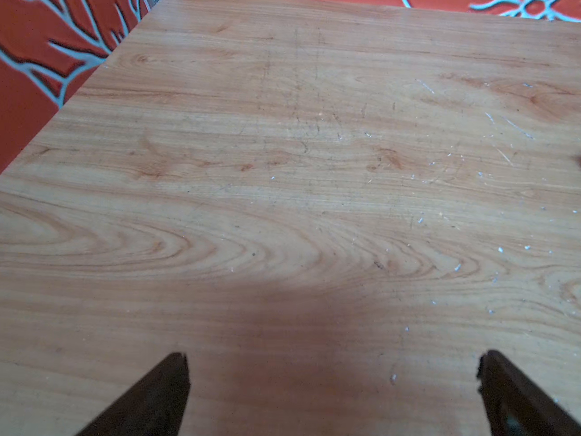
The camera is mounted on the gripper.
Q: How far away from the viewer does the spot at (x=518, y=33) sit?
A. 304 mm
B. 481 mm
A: A. 304 mm
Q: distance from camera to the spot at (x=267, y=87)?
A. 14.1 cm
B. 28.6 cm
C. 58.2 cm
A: B. 28.6 cm
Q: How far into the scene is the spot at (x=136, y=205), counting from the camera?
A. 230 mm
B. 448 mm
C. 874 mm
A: A. 230 mm
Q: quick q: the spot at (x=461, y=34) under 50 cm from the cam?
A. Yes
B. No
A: A. Yes
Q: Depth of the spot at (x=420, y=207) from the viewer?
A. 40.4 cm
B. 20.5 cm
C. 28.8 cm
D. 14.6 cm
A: B. 20.5 cm
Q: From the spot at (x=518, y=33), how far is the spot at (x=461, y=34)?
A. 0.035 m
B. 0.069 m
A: B. 0.069 m
